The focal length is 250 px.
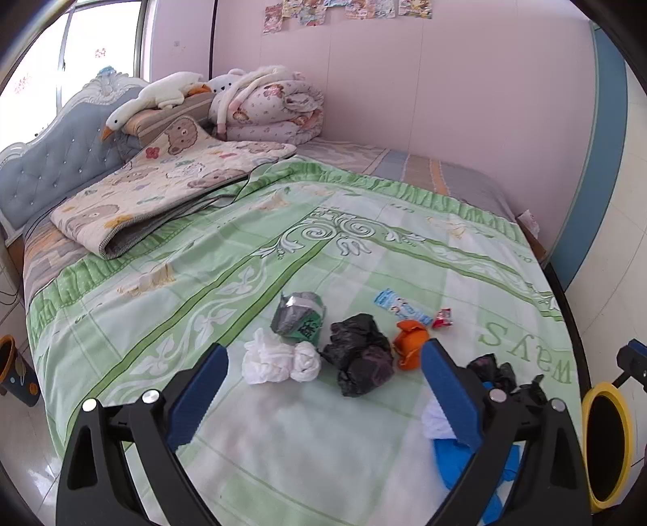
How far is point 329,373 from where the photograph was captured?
0.257m

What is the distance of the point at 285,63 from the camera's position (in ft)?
4.271

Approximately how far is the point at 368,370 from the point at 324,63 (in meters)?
1.815

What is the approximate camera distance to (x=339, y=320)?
31.9 cm

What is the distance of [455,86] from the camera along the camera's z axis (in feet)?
3.249

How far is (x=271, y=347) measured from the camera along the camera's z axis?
0.238 m

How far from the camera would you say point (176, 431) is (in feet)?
0.194

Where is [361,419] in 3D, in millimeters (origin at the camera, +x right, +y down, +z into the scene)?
(37, 143, 215)

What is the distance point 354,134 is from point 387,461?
5.637 ft

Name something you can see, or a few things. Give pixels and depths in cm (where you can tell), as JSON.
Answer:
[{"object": "small orange-rimmed bin", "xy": [12, 368]}, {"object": "folded bear-print quilt", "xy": [162, 190], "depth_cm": 58.9}, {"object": "white knotted bag", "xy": [279, 360], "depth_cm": 23.3}, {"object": "small red wrapper", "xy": [443, 319], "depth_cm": 29.8}, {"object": "black-purple bag", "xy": [360, 360], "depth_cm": 22.6}, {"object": "grey-green crumpled wrapper", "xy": [297, 314], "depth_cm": 27.8}]

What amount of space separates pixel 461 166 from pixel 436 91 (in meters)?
0.498

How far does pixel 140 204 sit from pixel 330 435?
659 mm

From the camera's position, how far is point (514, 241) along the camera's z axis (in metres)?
0.557

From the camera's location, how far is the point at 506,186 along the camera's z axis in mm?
1185

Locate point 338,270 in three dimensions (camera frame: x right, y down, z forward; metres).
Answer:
(0.023, -0.008, 0.399)

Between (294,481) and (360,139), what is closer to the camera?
(294,481)

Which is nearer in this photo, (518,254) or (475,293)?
(475,293)

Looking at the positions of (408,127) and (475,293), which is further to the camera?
(408,127)
